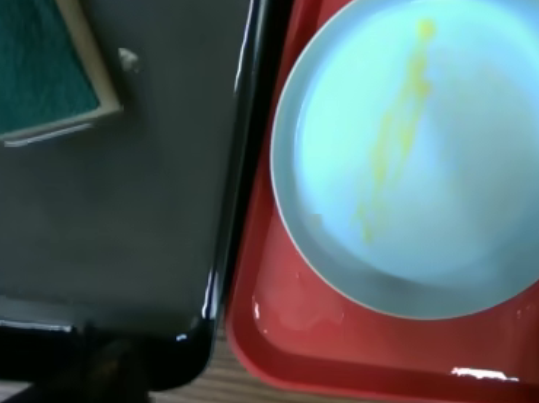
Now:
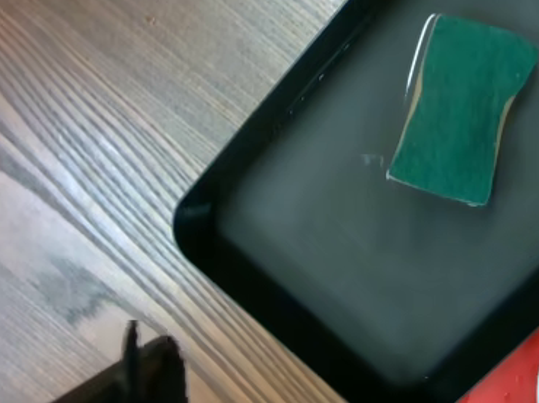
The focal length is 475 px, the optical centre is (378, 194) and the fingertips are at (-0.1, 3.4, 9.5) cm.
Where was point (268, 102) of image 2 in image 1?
out of view
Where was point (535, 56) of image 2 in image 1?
out of view
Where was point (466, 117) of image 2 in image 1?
out of view
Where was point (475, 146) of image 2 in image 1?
[37, 49]
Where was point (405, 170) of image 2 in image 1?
out of view
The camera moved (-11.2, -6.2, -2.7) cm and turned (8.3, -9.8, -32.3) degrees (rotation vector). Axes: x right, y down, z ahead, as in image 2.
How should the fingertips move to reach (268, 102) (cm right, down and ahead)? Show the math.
Match in image 1: out of view, so can't triangulate
Depth ≈ 25.7 cm
Right of the camera = (x - centre x) × depth / focal length = (268 - 378) × 25.7 / 475 = -6.0 cm
Down from the camera = (y - centre y) × depth / focal length = (102 - 194) × 25.7 / 475 = -5.0 cm
From the fingertips = (right, down, depth) - fingertips = (-6.0, -5.0, 25.7) - (-0.1, 3.4, 9.5) = (-5.9, -8.4, 16.2) cm
Would the fingertips close on that exact spot? no
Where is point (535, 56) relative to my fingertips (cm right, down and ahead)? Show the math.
Match in image 1: out of view, so can't triangulate
Depth ≈ 23.9 cm
Right of the camera = (x - centre x) × depth / focal length = (535 - 378) × 23.9 / 475 = 7.9 cm
Down from the camera = (y - centre y) × depth / focal length = (56 - 194) × 23.9 / 475 = -6.9 cm
From the fingertips = (right, down, depth) - fingertips = (7.9, -6.9, 23.9) - (-0.1, 3.4, 9.5) = (8.0, -10.3, 14.4) cm
Would the fingertips close on that exact spot? no
